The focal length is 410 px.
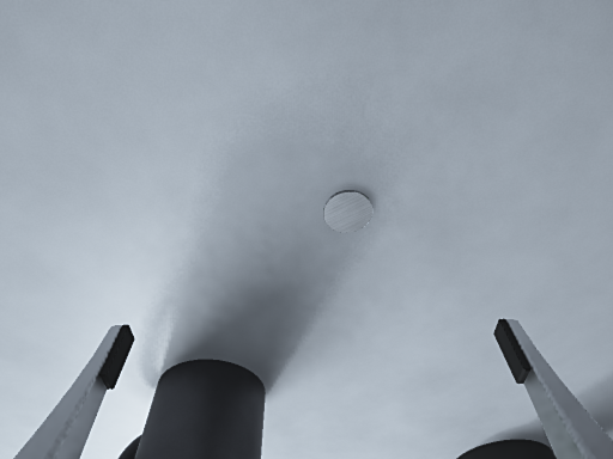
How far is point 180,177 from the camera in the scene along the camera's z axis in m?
0.190

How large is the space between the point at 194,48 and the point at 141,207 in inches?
3.22

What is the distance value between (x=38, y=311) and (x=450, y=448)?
334 millimetres

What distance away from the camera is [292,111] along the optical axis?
0.173m

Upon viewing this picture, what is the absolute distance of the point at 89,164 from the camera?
185mm

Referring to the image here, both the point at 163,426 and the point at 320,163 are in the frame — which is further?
the point at 163,426

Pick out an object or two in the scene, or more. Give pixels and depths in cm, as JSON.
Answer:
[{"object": "coin", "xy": [347, 210], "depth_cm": 20.1}]

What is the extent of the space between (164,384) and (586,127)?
27.5 centimetres

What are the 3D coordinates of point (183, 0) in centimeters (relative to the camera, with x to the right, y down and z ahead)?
(-4.4, -8.3, 14.8)

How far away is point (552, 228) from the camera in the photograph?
21.2 centimetres

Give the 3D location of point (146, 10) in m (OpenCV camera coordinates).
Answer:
(-0.058, -0.080, 0.149)

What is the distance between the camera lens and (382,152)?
185mm

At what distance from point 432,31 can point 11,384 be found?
338 mm

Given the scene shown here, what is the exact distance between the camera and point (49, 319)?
0.807 feet

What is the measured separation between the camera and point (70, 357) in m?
0.268

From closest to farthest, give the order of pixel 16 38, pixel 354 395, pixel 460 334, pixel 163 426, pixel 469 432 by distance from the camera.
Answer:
pixel 16 38, pixel 163 426, pixel 460 334, pixel 354 395, pixel 469 432

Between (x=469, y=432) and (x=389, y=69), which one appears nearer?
(x=389, y=69)

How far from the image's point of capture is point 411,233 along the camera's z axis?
0.212 m
